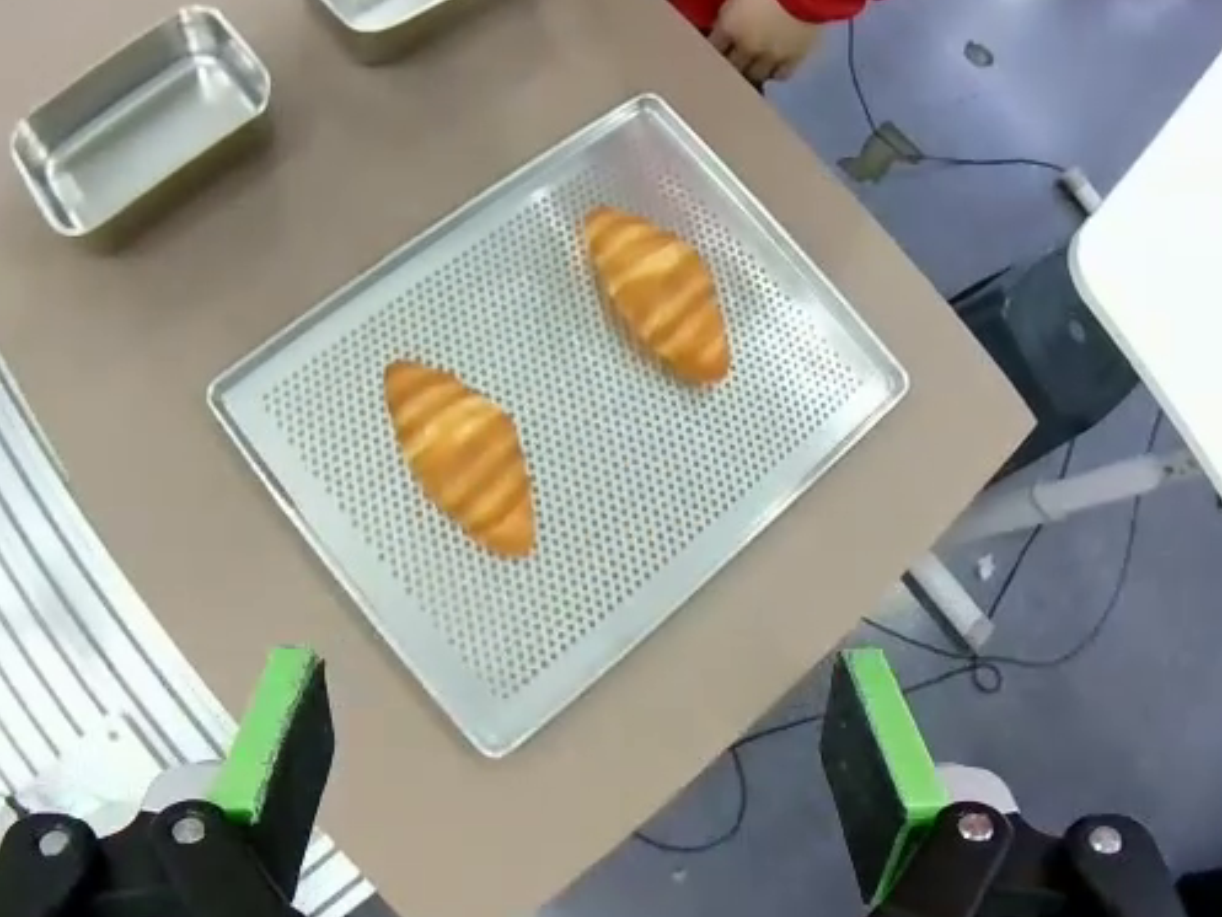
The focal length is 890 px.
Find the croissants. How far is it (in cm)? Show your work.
Position in the image: (655, 291)
Edges: (623, 214), (706, 379)
Apparent size = √((706 − 623)² + (379 − 214)²) = 185 px
True size ≈ 12.7 cm
Depth = focal length × true size ÷ apparent size = 890 × 12.7 ÷ 185 = 61.1 cm
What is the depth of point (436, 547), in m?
0.563
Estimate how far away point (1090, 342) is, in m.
1.250
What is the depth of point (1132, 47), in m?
2.038
